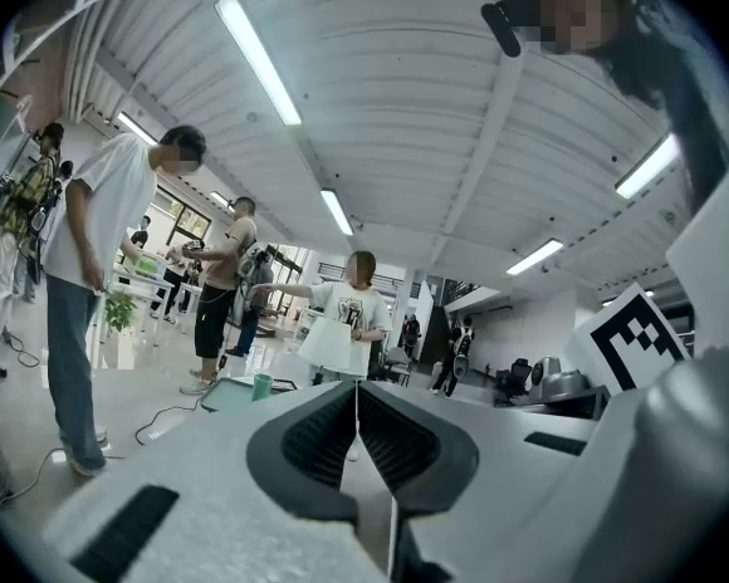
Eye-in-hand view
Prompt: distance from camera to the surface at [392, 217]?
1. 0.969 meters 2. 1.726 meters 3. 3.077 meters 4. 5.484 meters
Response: 3

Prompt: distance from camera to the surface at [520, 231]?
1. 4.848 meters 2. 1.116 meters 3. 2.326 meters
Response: 3

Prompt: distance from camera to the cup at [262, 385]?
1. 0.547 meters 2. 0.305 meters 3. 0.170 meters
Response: 1

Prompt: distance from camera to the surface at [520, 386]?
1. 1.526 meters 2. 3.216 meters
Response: 2

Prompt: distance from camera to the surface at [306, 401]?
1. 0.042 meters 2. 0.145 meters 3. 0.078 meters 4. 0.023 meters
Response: 3

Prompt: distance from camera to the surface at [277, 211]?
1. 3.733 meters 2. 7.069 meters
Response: 1

